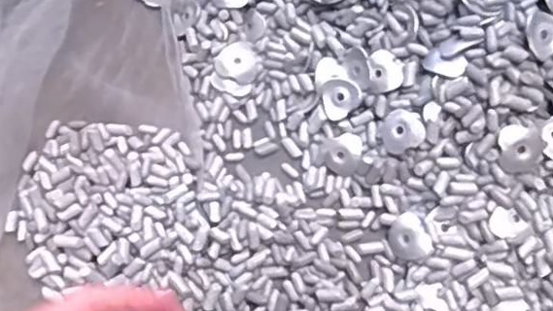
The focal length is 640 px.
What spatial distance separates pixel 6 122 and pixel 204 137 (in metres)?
0.164

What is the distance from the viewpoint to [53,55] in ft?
1.759

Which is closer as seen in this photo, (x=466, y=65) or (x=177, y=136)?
(x=466, y=65)

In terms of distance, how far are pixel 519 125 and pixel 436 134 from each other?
61 mm

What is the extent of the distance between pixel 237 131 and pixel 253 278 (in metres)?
0.130

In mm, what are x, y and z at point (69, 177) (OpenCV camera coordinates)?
(-173, 18, 532)

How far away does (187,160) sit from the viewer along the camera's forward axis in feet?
1.774

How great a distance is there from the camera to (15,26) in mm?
538

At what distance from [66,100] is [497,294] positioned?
1.268 feet

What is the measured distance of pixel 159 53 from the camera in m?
0.592

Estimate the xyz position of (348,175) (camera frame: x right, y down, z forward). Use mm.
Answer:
(61, 17, 538)

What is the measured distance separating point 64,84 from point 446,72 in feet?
1.048

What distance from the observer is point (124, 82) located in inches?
22.35

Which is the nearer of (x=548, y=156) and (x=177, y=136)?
(x=548, y=156)

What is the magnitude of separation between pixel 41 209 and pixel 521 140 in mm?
381

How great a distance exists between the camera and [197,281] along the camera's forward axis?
1.665ft

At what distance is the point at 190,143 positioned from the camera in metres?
0.548

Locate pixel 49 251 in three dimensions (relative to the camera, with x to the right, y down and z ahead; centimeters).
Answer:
(-18.2, 7.7, 51.2)

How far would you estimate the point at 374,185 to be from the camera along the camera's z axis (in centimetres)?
52.7

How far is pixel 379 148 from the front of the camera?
1.730ft
